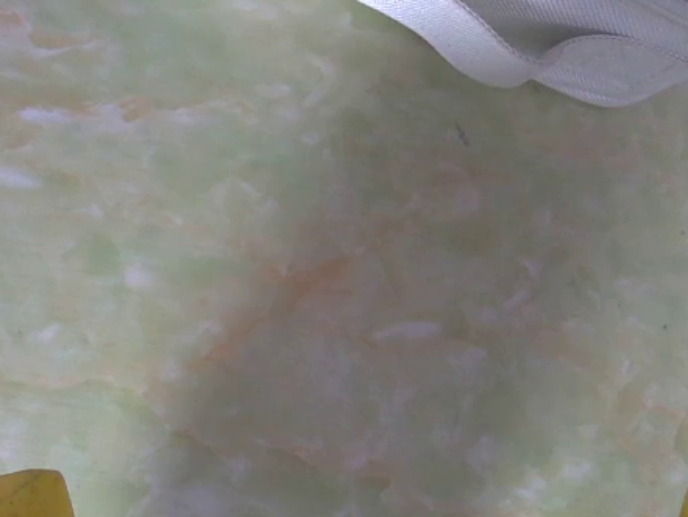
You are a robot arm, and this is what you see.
Input: Say whether the spot at (61, 445) is located less than 12cm from the camera that shot this. True or false?
Output: false
Input: When you look at this picture and think about how far things are from the camera, which would you say is nearer, the spot at (106, 86) or the spot at (657, 417)?
Output: spot at (106, 86)
Input: the depth at the spot at (351, 464) in centimeters? A rough figure will do.
Output: 24
Input: The spot at (269, 489) — depth in centimeters? A rough figure will do.
Output: 23
Input: depth of the spot at (38, 106)
Answer in centimeters. A rough figure will do.
Output: 22
Input: Measure how far the spot at (38, 106) and the spot at (351, 464) are from each other. Answer in centimeters. A rough figure will do.
Output: 18
Input: How far apart are the spot at (61, 445) and the spot at (106, 86) in real space, point to point in centimeters? A rough figure will do.
Output: 13
